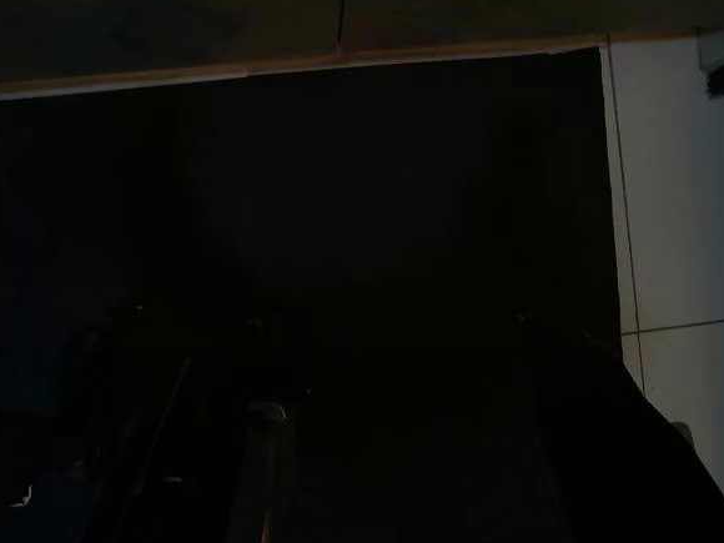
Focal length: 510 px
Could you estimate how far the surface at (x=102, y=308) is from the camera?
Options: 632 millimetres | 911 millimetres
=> 632 millimetres
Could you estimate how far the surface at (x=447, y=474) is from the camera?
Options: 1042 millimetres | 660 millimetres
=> 660 millimetres
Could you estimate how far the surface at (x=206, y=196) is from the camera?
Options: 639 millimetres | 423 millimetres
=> 639 millimetres
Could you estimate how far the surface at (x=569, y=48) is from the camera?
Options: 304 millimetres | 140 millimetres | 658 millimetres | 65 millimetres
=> 658 millimetres
